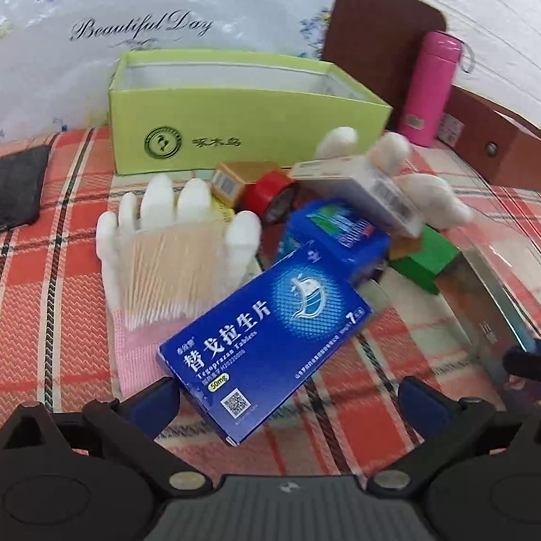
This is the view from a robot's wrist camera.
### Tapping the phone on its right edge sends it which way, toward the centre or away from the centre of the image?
away from the centre

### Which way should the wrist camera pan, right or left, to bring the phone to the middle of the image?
left

